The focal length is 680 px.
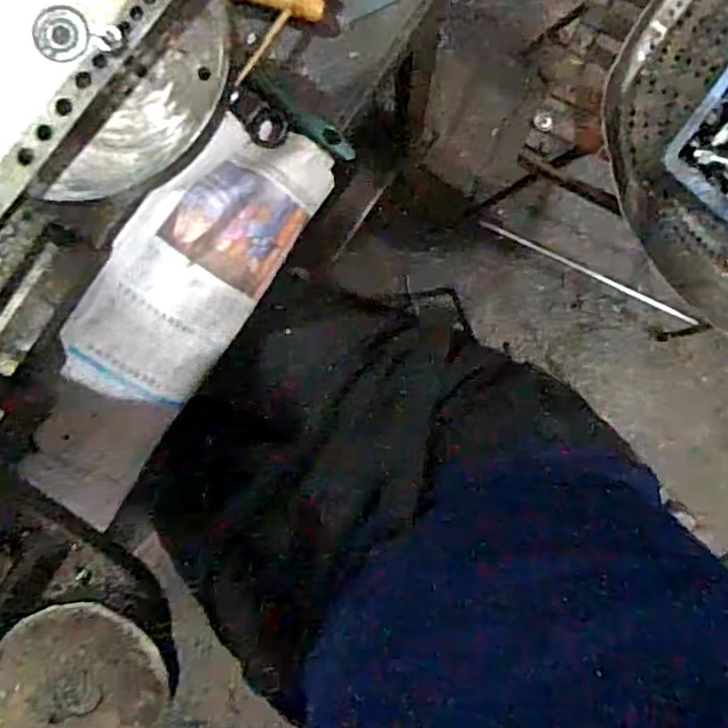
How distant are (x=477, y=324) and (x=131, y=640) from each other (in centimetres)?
97.4

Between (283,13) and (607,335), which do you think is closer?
(283,13)

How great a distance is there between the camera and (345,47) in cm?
52.3

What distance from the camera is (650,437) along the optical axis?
128.2cm

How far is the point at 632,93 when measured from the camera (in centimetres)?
57.2

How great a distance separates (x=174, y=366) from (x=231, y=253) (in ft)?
0.328

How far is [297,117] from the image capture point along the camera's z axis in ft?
1.732

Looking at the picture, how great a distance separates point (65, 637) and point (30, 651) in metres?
0.021

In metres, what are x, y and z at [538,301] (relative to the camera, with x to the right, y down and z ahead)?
(0.333, -0.121, 1.259)

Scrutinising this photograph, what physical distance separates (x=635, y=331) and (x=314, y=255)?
0.643 m

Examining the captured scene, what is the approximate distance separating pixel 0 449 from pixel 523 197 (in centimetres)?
103.5

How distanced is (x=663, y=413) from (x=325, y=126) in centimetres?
100.6

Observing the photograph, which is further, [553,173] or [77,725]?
[553,173]

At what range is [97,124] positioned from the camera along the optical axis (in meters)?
0.394

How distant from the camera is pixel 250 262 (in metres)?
0.528

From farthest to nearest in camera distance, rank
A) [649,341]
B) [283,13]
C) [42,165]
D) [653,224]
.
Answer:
[649,341] > [653,224] > [283,13] > [42,165]

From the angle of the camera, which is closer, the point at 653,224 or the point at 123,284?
the point at 123,284

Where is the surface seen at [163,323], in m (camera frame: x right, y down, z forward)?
(-0.151, -0.033, 0.523)

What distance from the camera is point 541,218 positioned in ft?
4.086

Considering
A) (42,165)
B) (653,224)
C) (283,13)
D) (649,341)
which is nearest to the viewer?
(42,165)

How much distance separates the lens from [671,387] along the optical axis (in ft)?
4.169

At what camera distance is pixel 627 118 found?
1.888ft

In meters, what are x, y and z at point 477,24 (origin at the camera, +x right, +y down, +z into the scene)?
(0.227, -0.671, 1.291)
